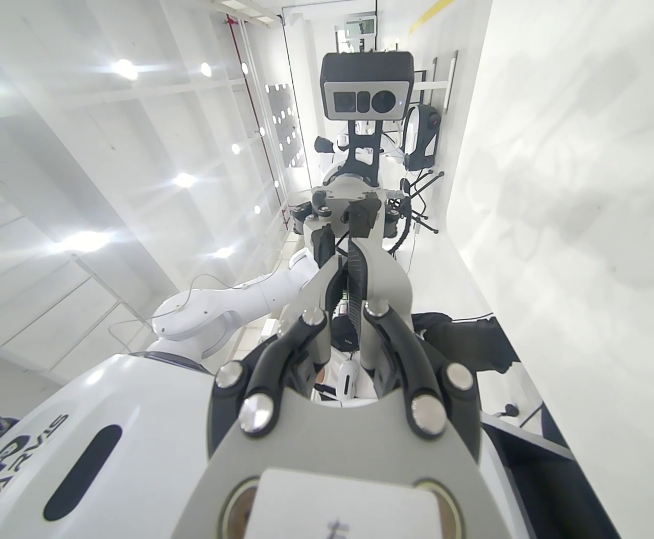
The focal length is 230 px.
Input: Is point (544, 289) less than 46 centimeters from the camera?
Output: yes
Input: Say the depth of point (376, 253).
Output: Relative to the camera, point (376, 253) sits at a depth of 10.6 centimeters.
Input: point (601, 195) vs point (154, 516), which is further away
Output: In this photo, of point (601, 195) and point (154, 516), the more distant one is point (154, 516).
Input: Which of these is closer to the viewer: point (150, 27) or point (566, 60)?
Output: Between point (150, 27) and point (566, 60), the one that comes first in depth is point (566, 60).
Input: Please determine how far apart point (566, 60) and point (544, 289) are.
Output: Measured point to point, point (566, 60) and point (544, 289) are 21.1 centimeters apart.
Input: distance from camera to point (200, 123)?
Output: Along the camera's viewing axis, point (200, 123) is 449.7 centimeters out.
